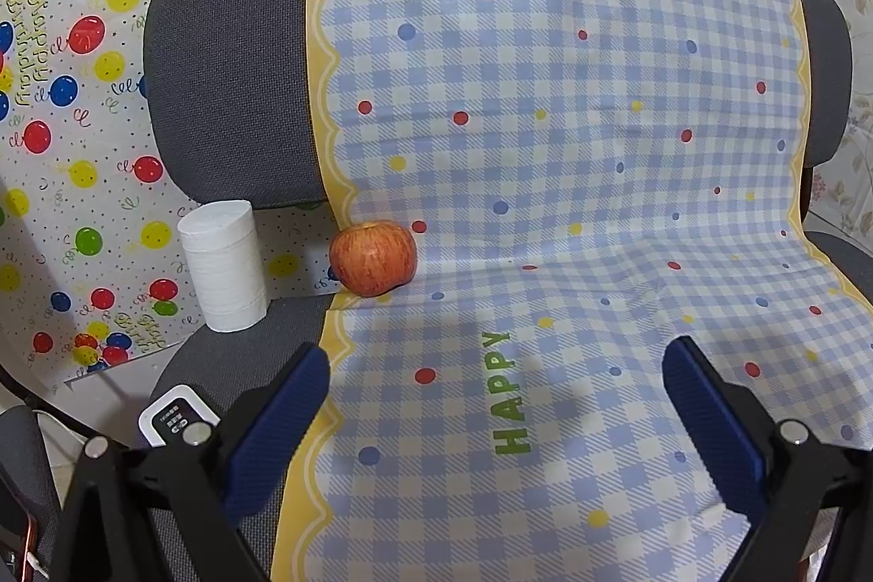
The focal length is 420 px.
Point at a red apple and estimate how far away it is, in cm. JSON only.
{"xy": [374, 256], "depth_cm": 34.9}
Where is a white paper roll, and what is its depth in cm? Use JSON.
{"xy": [217, 235], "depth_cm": 28.4}
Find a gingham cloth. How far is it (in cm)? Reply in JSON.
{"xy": [584, 229], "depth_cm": 44.1}
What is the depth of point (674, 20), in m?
0.360
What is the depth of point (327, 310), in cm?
35.9
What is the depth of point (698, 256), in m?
0.417
